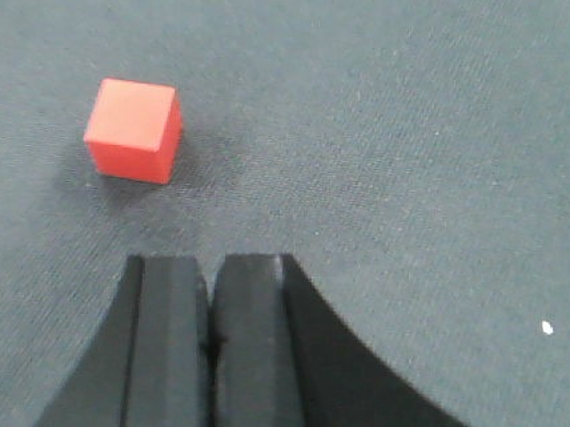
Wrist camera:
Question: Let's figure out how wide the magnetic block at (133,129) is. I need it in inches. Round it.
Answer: Something like 2 in.

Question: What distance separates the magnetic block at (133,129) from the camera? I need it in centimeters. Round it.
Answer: Roughly 29 cm.

